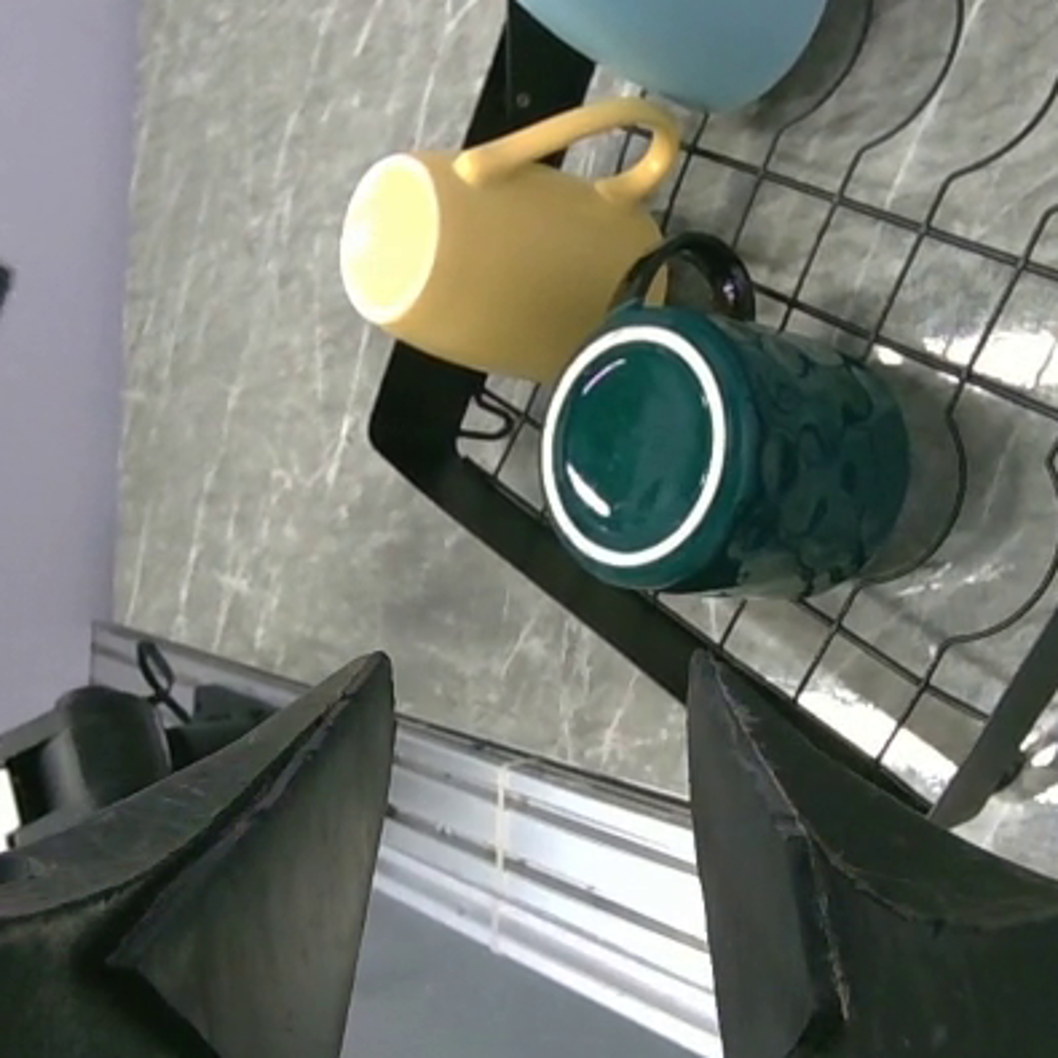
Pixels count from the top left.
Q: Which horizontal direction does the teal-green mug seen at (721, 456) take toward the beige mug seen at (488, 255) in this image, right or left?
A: left
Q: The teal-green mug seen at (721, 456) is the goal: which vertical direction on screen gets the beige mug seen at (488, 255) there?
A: down
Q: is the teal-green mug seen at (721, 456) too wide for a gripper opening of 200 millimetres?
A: no
